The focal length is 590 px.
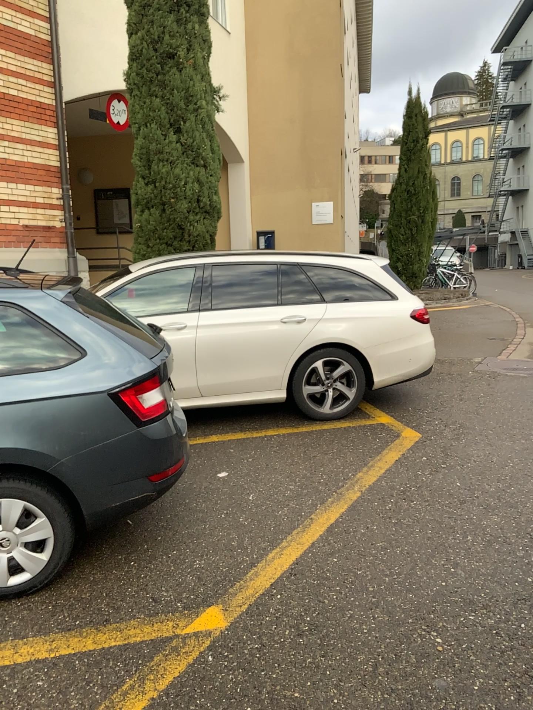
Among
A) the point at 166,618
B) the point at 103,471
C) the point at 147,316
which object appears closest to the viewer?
the point at 166,618

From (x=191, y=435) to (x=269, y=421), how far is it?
2.22 ft

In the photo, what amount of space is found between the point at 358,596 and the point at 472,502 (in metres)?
1.21

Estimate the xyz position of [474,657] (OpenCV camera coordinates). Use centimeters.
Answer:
(80, 118, 225)

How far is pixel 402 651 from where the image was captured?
229cm

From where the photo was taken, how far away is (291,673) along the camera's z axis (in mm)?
2191

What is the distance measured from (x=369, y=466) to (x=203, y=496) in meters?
1.19

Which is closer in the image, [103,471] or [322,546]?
[103,471]

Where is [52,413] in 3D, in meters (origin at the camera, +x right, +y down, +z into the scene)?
(-0.94, 0.29, 2.63)

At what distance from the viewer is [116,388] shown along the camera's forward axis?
109 inches

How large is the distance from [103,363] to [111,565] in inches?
39.9

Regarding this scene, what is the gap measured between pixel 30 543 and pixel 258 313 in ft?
9.04

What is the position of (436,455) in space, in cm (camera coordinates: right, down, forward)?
(122, 77, 426)

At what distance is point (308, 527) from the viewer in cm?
330

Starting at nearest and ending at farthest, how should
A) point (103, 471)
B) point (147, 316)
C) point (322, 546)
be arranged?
point (103, 471)
point (322, 546)
point (147, 316)

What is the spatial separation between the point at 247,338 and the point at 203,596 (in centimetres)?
254

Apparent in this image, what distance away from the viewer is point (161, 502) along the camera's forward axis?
3598 millimetres

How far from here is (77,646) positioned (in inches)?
91.8

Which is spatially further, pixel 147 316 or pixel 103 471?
pixel 147 316

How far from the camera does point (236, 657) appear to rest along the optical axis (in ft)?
7.46

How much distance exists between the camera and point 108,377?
2.74 m

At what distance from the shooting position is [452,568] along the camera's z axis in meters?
2.84
